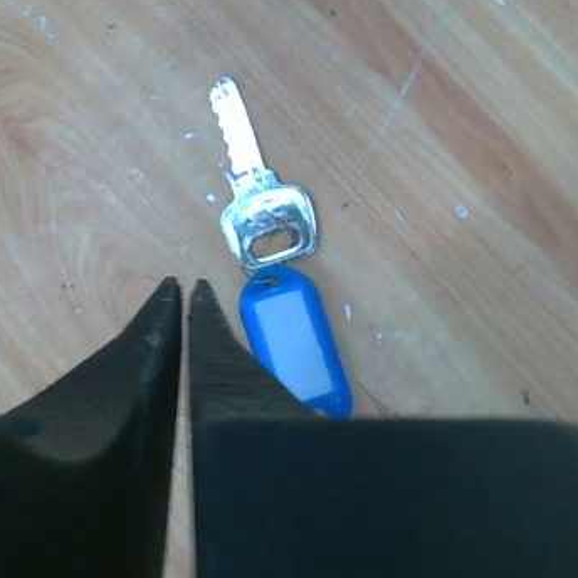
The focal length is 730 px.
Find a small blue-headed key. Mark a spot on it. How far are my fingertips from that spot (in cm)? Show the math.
Where the fingertips would meet: pixel (184, 297), depth ≈ 14.9 cm
Small blue-headed key: pixel (266, 214), depth ≈ 19.7 cm
Ahead = object depth - fingertip depth = 19.7 - 14.9 = 4.8 cm
Right of the fingertips ≈ 2.0 cm
Down from the fingertips ≈ -1.6 cm
Straight-line distance = sqrt(ahead^2 + right^2 + down^2) = sqrt(4.8^2 + 2.0^2 + (-1.6)^2) = 5.4 cm
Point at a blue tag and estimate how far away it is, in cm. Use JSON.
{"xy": [281, 306], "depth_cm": 19.2}
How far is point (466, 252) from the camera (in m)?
0.19
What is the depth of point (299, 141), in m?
0.20
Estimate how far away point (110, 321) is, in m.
0.20
